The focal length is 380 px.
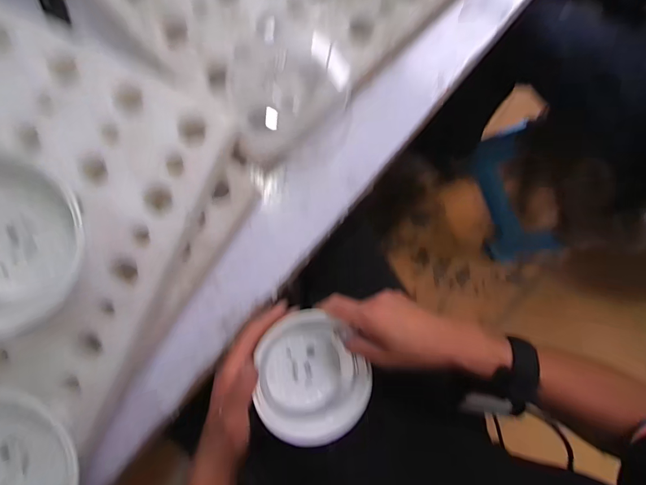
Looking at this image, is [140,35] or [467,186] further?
[467,186]

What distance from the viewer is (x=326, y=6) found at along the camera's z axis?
0.380m

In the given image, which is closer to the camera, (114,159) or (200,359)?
(114,159)

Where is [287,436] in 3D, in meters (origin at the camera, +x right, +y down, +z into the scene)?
(-0.032, 0.177, 0.350)

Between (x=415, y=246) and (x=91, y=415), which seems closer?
(x=91, y=415)

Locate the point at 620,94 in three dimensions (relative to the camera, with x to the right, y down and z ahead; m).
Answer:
(0.427, -0.211, 0.546)

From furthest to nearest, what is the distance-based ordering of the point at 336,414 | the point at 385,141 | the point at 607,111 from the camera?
the point at 607,111 → the point at 385,141 → the point at 336,414

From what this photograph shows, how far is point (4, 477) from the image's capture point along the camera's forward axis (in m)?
0.270

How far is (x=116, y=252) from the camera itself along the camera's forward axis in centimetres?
32.9

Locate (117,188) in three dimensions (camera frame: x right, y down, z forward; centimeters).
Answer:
(-17.8, -4.6, 33.2)

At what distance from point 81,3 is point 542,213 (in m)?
1.211

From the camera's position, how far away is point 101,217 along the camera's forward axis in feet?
1.074

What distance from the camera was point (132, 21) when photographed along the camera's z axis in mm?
372

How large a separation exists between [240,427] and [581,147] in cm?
71.2

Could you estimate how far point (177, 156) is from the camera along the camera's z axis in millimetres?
337

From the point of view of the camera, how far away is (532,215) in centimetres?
119.5

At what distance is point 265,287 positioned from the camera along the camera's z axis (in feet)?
1.337

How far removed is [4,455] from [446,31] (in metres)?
0.547

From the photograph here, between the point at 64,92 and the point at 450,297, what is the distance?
41.01 inches

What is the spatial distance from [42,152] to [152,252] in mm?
122

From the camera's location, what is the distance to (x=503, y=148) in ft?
3.053

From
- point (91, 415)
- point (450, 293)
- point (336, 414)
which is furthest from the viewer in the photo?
point (450, 293)

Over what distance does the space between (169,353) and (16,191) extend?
0.671ft
